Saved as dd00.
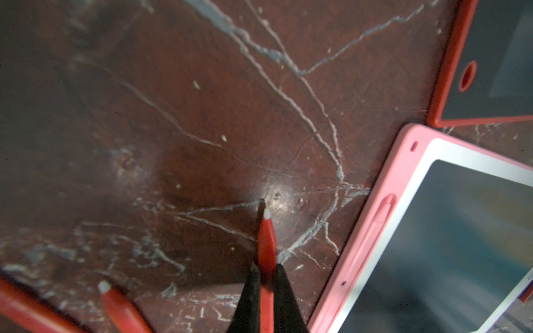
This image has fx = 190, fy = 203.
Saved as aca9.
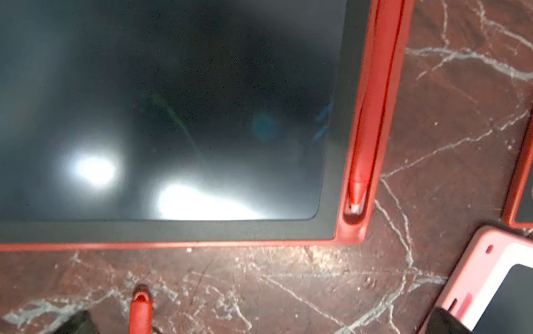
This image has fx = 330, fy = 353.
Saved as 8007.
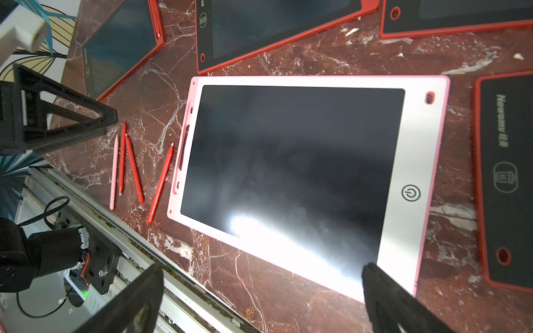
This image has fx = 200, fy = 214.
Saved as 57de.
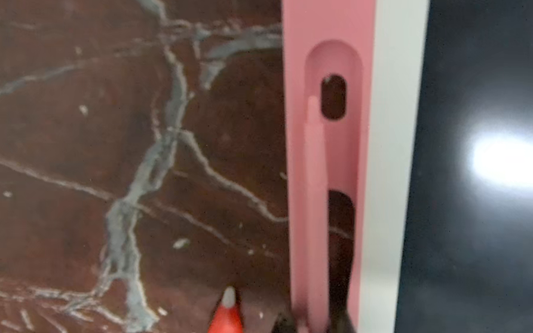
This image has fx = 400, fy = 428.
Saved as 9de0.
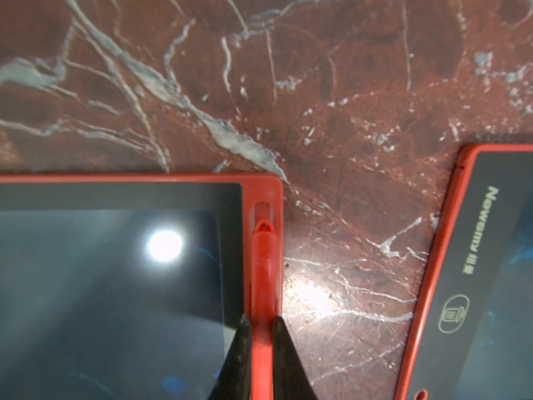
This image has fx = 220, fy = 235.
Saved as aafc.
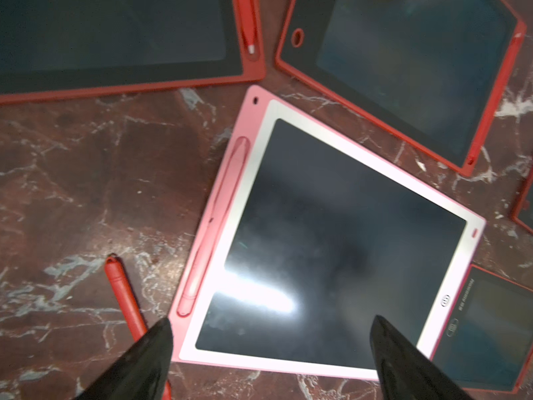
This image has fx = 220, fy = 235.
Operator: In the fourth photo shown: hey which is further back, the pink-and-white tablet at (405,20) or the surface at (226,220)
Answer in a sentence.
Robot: That would be the surface at (226,220).
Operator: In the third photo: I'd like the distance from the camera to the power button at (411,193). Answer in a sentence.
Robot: The camera is 6.7 inches from the power button at (411,193).
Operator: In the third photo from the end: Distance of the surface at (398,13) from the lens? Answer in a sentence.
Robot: The depth is 2.4 inches.
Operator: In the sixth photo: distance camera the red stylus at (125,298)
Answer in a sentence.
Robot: The depth is 5.7 inches.
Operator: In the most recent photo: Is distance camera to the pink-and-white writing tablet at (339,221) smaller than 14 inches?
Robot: yes
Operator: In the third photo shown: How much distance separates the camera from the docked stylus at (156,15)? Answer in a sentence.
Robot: That's 12.5 inches.
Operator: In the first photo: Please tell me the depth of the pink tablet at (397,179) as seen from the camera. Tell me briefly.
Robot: Looks like 3.6 inches.
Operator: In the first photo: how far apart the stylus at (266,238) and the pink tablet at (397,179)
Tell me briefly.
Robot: Somewhere around 2.7 inches.
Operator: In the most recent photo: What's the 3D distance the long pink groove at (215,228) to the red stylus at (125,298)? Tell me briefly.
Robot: Straight line: 2.7 inches.
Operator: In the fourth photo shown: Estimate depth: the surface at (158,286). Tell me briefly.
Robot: Close to 4.4 inches.
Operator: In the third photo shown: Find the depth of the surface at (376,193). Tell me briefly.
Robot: 7.2 inches, roughly.
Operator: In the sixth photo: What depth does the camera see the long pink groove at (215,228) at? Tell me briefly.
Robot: Around 6.1 inches.
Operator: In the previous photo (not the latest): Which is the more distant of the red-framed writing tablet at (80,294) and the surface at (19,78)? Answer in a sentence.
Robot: My answer is the red-framed writing tablet at (80,294).
